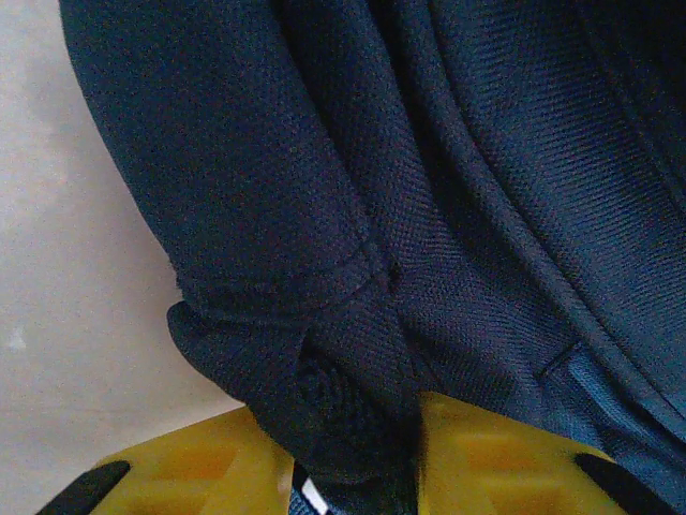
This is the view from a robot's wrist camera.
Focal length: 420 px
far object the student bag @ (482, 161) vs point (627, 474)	The student bag @ (482, 161)
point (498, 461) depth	7 cm
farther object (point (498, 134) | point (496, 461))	Point (498, 134)
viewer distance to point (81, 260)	8 cm
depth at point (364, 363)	8 cm
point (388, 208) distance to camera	9 cm
